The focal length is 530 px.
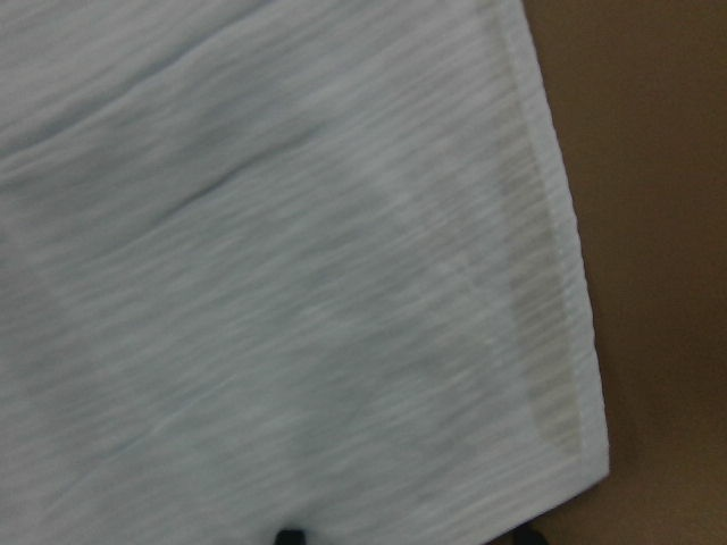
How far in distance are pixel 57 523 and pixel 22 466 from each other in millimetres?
18

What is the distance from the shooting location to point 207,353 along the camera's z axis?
14.4 cm

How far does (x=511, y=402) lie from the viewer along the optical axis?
144mm

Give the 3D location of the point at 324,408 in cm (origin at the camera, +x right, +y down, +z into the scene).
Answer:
(-1.1, 3.8, 14.4)

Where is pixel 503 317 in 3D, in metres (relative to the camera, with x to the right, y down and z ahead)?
(0.038, 0.013, 0.144)

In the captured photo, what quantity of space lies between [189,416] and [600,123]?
14.0cm

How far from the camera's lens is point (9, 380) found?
14.3 centimetres

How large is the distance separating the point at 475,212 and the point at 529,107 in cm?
3.3

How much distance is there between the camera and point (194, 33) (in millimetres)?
143

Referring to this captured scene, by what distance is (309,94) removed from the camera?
0.474 feet

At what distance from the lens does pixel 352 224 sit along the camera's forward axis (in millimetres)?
144

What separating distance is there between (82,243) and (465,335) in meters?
0.108

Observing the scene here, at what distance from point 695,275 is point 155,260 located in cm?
15.0

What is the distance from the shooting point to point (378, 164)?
144 millimetres

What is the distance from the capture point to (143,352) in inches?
5.64

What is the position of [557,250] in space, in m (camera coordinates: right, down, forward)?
(0.053, -0.006, 0.144)

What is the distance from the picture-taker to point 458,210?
0.144 m

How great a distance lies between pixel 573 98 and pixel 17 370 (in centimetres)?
17.0
